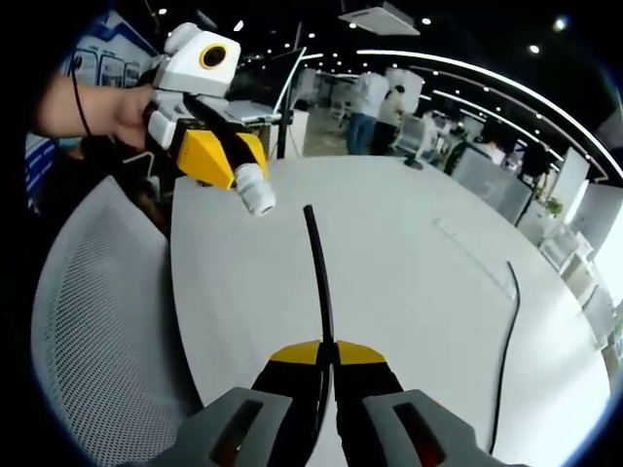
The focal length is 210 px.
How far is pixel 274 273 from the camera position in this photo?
0.951 ft

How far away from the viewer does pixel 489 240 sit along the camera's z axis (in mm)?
489

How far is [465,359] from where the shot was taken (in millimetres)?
211

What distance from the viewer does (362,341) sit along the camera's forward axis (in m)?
0.231

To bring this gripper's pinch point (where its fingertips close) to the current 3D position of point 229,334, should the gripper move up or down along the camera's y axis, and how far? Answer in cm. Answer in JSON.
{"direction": "down", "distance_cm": 4.8}

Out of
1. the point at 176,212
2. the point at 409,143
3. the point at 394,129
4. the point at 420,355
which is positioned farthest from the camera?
the point at 394,129

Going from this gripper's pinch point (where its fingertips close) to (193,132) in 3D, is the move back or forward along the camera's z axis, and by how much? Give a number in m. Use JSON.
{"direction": "back", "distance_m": 0.029}

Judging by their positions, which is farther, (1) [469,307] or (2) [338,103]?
(2) [338,103]

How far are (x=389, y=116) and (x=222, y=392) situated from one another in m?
3.619

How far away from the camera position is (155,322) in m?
0.187

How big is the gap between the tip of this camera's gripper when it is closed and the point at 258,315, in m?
0.140

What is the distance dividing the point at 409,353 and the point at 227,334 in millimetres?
229

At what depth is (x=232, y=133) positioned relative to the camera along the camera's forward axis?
131 mm

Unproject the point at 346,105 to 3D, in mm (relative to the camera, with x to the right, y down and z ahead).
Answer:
(615, -3300, 4178)

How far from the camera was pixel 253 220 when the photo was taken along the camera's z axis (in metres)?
0.374

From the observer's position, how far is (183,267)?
0.264 meters

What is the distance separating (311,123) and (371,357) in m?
5.048

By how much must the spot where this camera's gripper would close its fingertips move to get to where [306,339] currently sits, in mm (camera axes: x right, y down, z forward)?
(-21, 53, 99)

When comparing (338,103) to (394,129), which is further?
(338,103)

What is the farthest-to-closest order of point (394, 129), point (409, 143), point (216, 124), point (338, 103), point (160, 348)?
1. point (338, 103)
2. point (394, 129)
3. point (409, 143)
4. point (160, 348)
5. point (216, 124)

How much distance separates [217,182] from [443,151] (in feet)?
12.895

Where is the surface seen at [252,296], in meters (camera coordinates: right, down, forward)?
(-0.090, 0.072, 0.255)

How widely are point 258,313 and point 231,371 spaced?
0.083 m

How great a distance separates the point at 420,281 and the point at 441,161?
330.7 centimetres

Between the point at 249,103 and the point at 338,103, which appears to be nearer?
the point at 249,103

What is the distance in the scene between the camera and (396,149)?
254.6cm

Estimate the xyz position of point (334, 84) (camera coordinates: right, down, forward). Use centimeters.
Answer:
(34.7, -399.1, 408.8)
